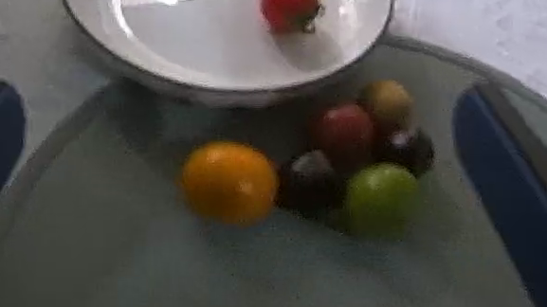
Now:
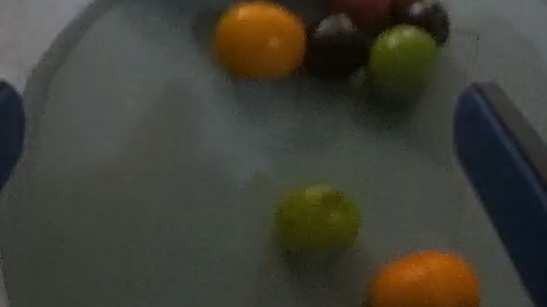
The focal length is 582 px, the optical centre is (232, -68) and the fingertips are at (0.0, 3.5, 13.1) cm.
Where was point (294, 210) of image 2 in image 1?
out of view
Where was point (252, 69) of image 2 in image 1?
[222, 213]
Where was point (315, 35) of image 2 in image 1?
[288, 175]
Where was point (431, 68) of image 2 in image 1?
[412, 201]
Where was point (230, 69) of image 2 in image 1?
[198, 214]
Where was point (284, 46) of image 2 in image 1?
[255, 191]
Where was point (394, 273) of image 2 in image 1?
out of view
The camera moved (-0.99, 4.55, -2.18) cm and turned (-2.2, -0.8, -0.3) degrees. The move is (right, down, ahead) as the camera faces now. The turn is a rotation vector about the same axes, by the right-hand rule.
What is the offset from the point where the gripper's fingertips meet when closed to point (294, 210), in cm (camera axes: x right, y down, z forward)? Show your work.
Same point in image 1: out of view, so can't triangulate
Estimated depth ≈ 17.5 cm
Right of the camera ≈ 2.1 cm
Down from the camera ≈ 9.1 cm
From the fingertips = (right, down, depth) - fingertips = (2.1, 9.1, 17.5) - (0.0, 3.5, 13.1) = (2.1, 5.6, 4.4) cm
Between the fingers? no
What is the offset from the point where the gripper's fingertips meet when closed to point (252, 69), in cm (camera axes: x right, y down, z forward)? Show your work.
Same point in image 1: (222, 213)
Lens distortion: too large to triangulate
Estimated depth ≈ 23.1 cm
Right of the camera = (x - centre x) * depth / focal length = (252 - 232) * 23.1 / 582 = 0.8 cm
Down from the camera = (y - centre y) * depth / focal length = (69 - (-68)) * 23.1 / 582 = 5.4 cm
From the fingertips = (right, down, depth) - fingertips = (0.8, 5.4, 23.1) - (0.0, 3.5, 13.1) = (0.8, 1.9, 10.0) cm
Between the fingers? no
